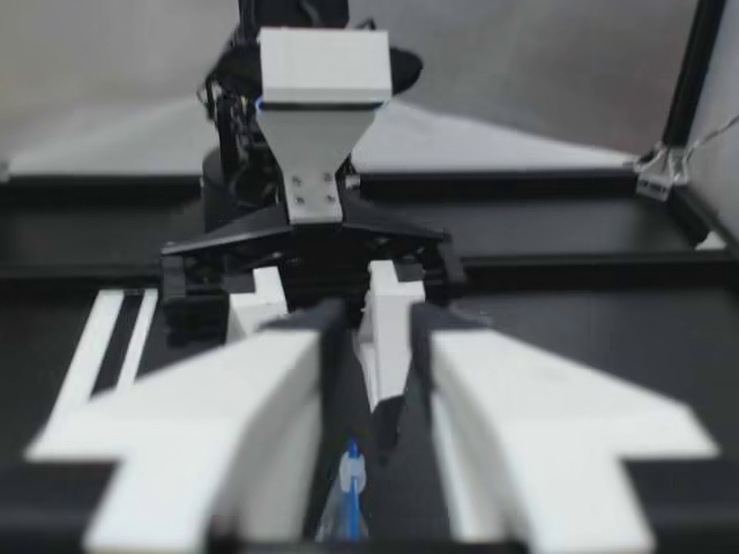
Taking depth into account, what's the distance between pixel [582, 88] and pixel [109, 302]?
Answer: approx 575 mm
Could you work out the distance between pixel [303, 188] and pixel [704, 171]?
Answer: approx 629 mm
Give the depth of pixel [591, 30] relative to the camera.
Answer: Somewhere near 805 mm.
